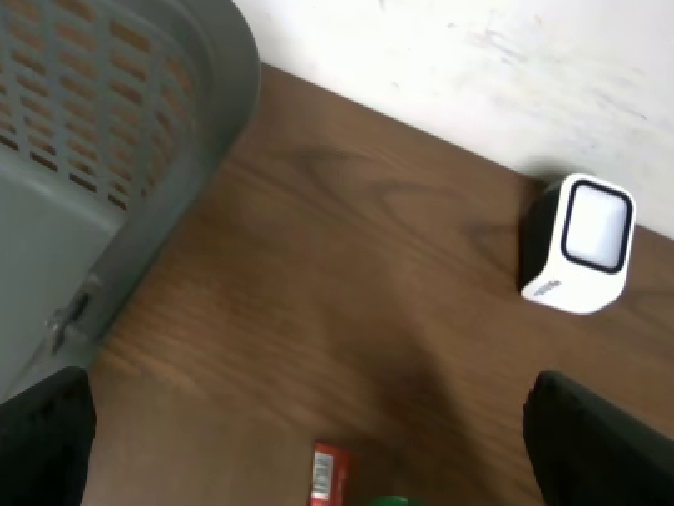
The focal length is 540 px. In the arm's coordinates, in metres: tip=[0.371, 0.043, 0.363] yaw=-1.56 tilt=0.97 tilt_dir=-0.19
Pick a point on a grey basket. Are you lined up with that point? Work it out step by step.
Grey basket: pixel (14, 65)
Spot straight below the gripper: (163, 466)
Gap right in the image ~ -0.142 m
Gap up in the image ~ 0.245 m
Image right, in the arm's axes = (cos(yaw), sin(yaw)) = (cos(-1.56), sin(-1.56)) = (0.011, -1.000)
Image up, in the arm's axes = (-sin(yaw), cos(yaw)) = (1.000, 0.011)
Move = gap right * image right + gap up * image up = -0.142 * (0.011, -1.000) + 0.245 * (1.000, 0.011) = (0.243, 0.145) m
Goal = tip + move = (0.371, 0.043) + (0.243, 0.145) = (0.614, 0.188) m
Distance to move = sqrt(0.243**2 + 0.145**2) = 0.283 m
Lined up (within 0.02 m)? 0.283 >= 0.02, so no
